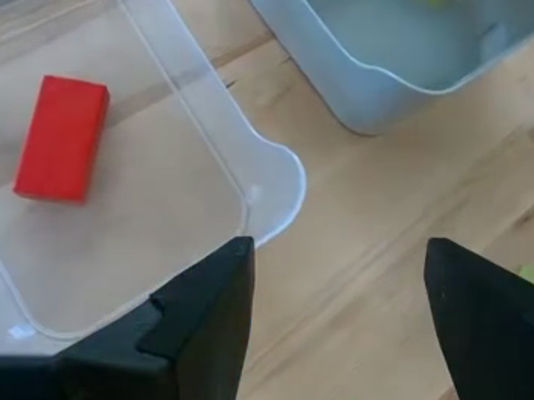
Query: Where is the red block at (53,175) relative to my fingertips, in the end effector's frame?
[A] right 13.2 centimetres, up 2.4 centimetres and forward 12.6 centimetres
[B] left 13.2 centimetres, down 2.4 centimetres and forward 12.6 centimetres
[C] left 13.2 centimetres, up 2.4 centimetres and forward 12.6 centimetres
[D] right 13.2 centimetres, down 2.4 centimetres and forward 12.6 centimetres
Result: B
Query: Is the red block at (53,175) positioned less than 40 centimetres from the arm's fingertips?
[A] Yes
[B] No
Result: A
